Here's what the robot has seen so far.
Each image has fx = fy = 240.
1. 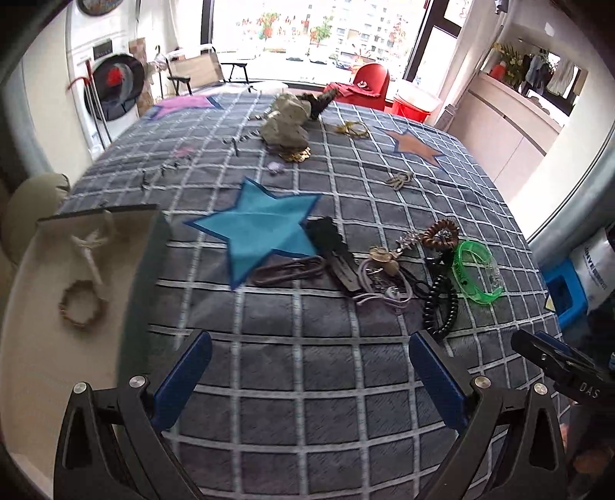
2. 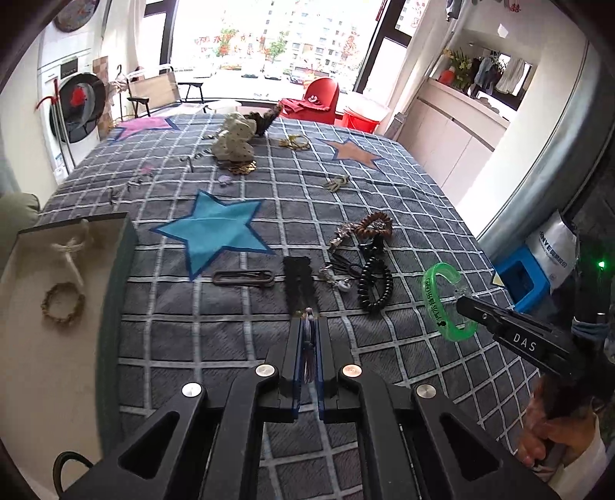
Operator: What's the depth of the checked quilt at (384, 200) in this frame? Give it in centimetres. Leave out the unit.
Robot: 35.3
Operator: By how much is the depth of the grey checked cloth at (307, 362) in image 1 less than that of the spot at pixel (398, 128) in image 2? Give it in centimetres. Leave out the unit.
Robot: 161.7
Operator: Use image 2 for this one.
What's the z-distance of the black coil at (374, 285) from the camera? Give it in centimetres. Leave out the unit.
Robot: 24.4
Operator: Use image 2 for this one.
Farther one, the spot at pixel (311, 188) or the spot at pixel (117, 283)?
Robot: spot at pixel (311, 188)
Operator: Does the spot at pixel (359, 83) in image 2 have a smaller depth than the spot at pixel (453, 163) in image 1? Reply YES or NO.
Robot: NO
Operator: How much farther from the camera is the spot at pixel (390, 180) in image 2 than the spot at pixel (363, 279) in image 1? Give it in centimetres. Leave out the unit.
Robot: 21.2
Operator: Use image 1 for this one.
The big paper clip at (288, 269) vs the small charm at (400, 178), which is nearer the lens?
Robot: big paper clip
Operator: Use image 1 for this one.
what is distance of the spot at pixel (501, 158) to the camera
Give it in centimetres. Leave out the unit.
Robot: 110.8
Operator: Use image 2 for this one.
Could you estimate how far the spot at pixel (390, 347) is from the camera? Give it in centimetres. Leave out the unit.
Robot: 20.1
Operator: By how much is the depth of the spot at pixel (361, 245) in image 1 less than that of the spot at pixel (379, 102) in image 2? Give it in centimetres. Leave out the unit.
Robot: 141.7
